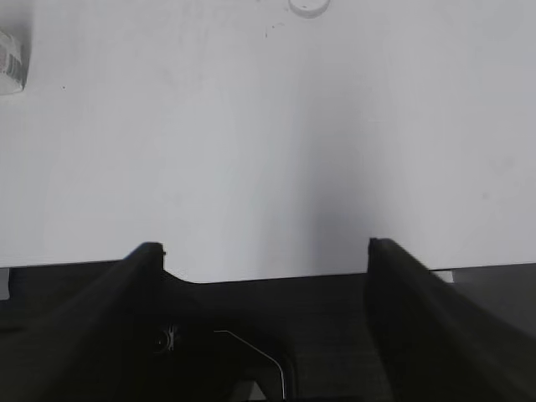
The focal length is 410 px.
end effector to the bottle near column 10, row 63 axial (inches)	11.7
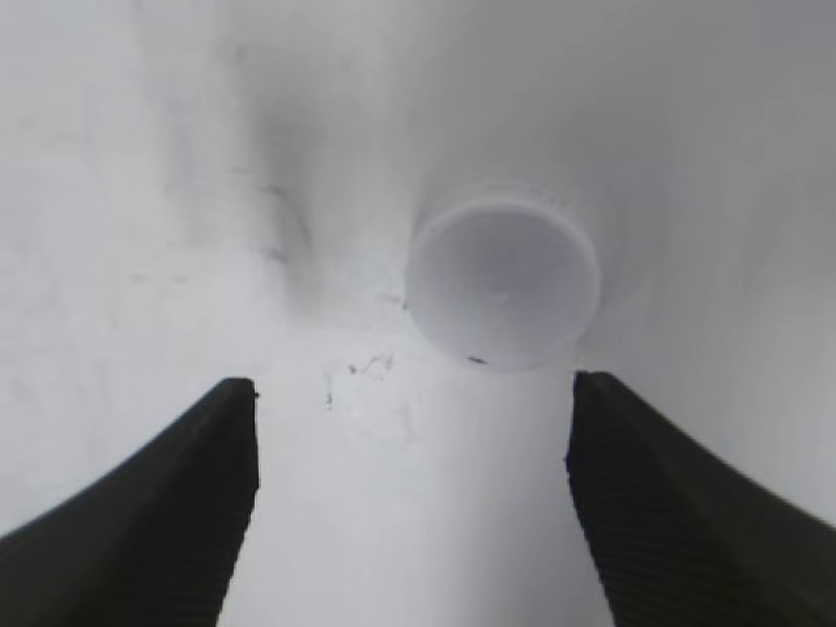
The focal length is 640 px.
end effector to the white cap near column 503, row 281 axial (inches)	0.7
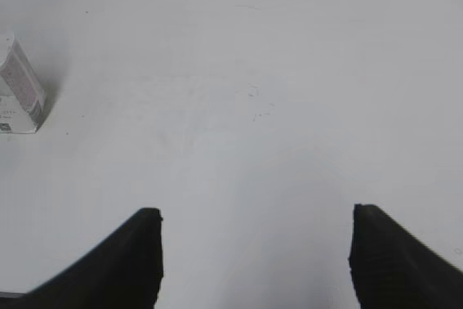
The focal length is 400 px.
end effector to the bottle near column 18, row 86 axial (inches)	11.5
